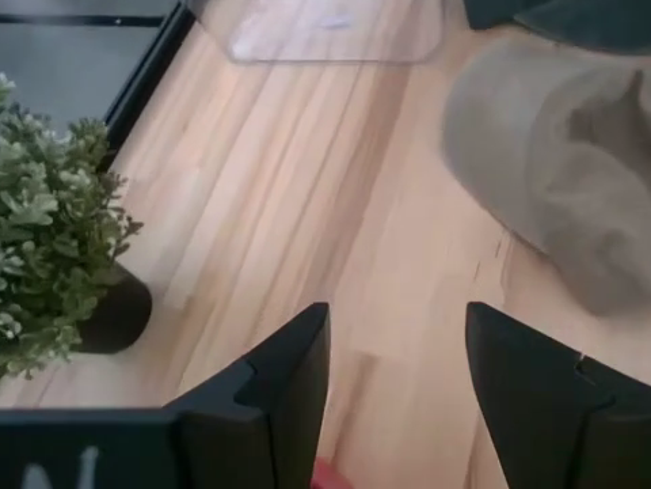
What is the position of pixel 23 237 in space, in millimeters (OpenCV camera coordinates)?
(-144, -4, 221)

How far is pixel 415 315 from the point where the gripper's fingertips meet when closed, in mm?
190

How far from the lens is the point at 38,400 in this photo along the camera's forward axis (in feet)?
1.173

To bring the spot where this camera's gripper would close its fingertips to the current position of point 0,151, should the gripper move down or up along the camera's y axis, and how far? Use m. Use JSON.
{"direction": "up", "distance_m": 0.064}

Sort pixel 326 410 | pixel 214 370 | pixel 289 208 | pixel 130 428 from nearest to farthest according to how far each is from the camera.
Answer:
pixel 130 428, pixel 326 410, pixel 214 370, pixel 289 208

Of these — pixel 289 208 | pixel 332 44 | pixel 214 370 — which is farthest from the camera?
pixel 332 44

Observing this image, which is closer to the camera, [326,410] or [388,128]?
[326,410]

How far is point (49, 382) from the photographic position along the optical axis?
361 millimetres

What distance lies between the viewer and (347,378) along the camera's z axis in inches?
11.36

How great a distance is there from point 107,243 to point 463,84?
0.258 metres

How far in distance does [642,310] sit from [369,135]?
23.7 cm

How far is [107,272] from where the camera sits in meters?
0.257

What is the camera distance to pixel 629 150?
0.256 meters

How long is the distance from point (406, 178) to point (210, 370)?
0.204 metres

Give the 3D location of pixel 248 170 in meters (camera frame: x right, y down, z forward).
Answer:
(-0.067, -0.065, 0.394)

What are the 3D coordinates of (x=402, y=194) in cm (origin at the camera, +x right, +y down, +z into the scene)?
(6.0, -3.8, 33.6)

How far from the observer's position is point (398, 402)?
10.70 inches

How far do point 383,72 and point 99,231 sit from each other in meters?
0.274

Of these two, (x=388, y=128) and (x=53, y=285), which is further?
(x=388, y=128)

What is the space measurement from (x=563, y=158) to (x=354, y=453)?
0.711 ft

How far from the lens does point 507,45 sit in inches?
12.76

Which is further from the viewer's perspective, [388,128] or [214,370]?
[388,128]

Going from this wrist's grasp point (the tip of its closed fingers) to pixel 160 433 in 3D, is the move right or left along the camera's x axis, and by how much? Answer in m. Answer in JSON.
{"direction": "left", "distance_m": 0.032}

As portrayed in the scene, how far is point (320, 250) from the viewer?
0.337m

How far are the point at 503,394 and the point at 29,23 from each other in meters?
3.019

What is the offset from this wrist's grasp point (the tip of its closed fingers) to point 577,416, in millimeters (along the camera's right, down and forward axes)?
(16, 4, -50)

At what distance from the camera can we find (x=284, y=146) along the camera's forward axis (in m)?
0.395
